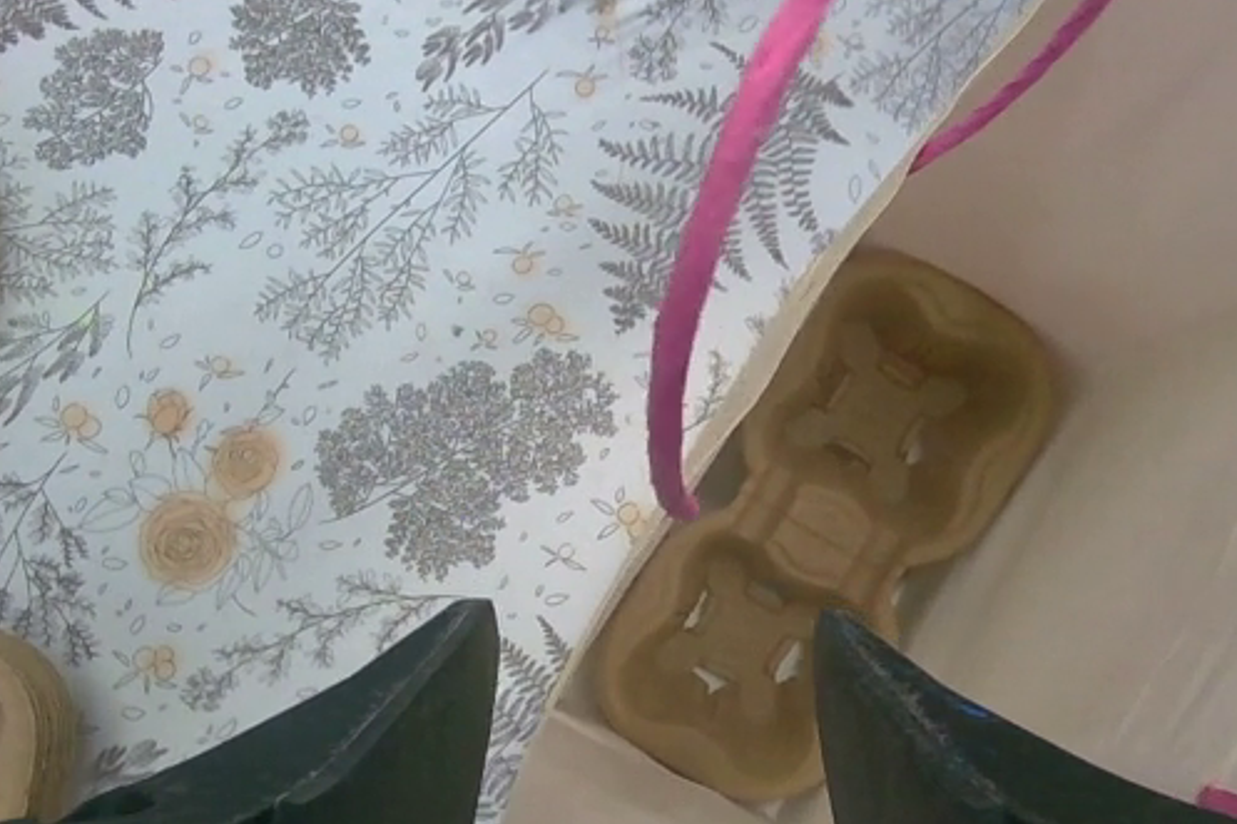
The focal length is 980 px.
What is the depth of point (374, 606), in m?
0.416
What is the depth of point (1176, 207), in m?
0.251
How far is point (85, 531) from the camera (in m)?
0.408
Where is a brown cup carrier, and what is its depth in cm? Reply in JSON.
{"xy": [904, 414], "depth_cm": 38.0}
